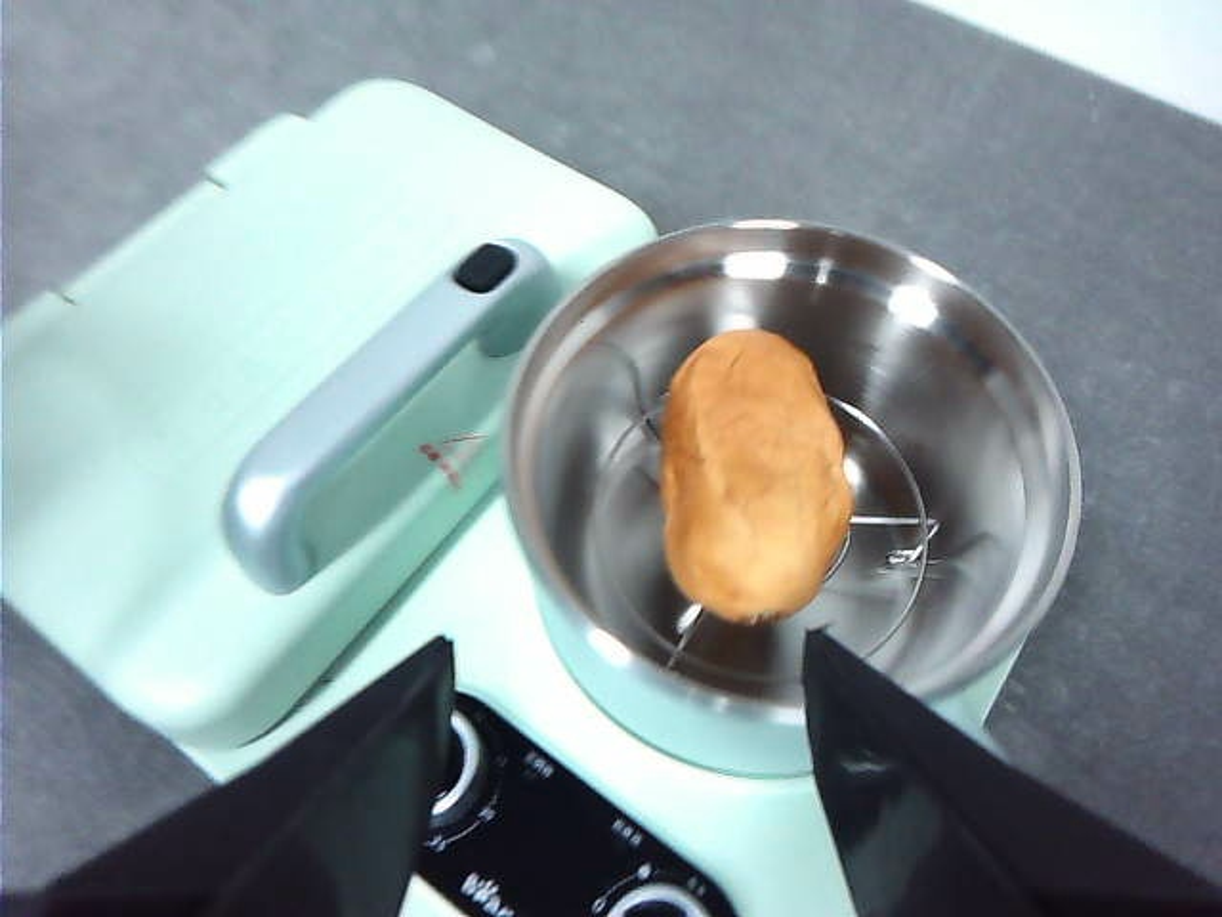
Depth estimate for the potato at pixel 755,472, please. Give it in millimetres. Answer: Roughly 234 millimetres
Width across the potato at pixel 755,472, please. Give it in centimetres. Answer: Roughly 5.6 centimetres
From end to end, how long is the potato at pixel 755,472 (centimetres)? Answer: Roughly 8.8 centimetres
